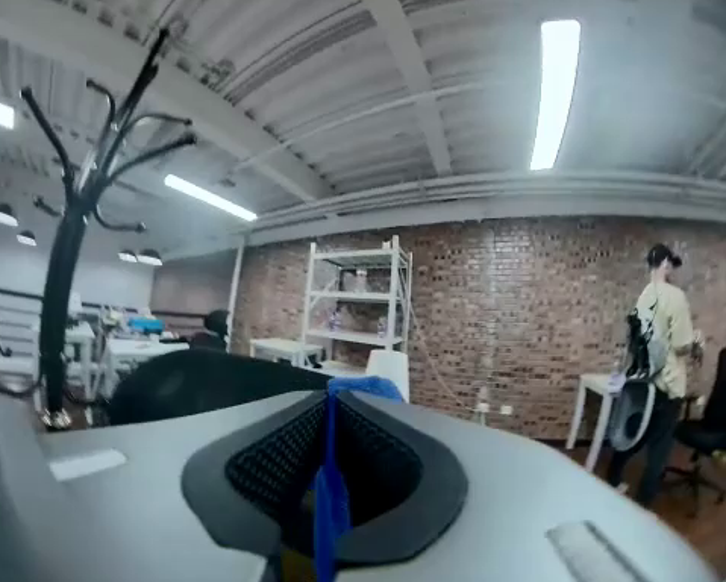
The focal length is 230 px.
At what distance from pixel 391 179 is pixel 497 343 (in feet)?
7.241

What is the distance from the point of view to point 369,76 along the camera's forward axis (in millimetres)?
1312

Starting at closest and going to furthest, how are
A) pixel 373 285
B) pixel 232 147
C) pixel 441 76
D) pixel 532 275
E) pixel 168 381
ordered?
pixel 168 381 → pixel 441 76 → pixel 232 147 → pixel 532 275 → pixel 373 285

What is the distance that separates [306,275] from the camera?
3.217 m

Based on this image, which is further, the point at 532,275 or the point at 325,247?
the point at 325,247

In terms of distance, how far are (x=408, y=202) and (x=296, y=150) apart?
54.16 inches

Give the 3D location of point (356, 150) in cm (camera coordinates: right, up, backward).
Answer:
(-3.4, 148.3, -218.6)

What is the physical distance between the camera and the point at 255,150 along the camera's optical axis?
174.0cm

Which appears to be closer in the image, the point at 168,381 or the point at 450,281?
the point at 168,381

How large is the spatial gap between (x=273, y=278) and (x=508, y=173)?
337.5 cm

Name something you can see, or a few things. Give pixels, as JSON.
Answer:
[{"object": "cloth", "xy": [331, 502]}]

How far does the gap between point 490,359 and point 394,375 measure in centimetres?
195.0

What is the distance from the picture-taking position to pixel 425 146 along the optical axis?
206.3 cm

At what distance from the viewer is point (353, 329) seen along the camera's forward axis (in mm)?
2788

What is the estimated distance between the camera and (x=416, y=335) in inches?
97.62

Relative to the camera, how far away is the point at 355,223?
2961 millimetres

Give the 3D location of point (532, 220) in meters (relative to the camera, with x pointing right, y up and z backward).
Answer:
(1.812, 0.712, -2.118)

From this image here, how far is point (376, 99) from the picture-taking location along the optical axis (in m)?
1.530
